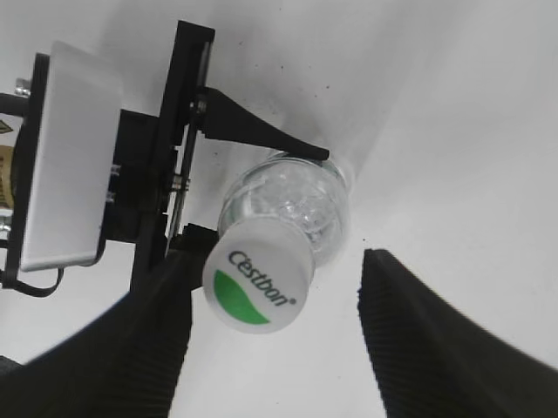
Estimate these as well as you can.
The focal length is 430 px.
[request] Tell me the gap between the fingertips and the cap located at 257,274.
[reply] 0.006 m
